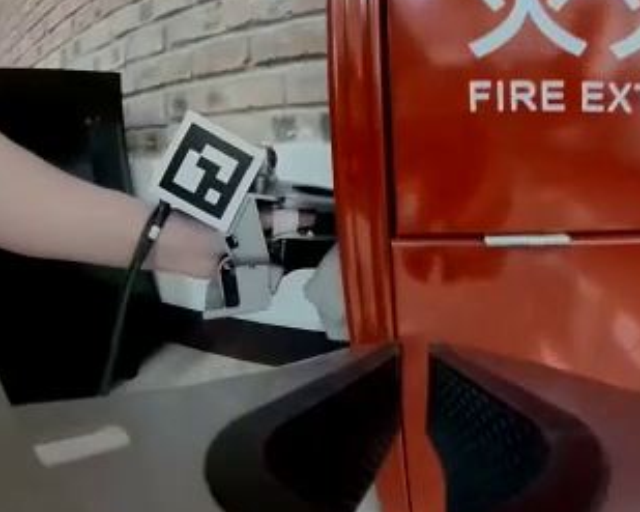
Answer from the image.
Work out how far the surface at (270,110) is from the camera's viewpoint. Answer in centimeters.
42.6 cm
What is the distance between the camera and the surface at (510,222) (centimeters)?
11.1 cm
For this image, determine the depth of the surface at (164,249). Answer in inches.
9.6 in
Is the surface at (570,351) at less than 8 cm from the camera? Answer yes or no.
no
